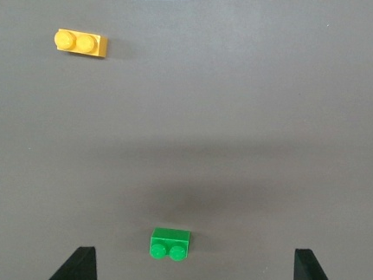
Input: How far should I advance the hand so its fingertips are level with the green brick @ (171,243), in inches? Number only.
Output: 15.1
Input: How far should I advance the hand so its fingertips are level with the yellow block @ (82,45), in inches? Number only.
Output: 13.3
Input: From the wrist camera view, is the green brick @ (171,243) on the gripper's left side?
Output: yes
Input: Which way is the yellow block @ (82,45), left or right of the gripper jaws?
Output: left
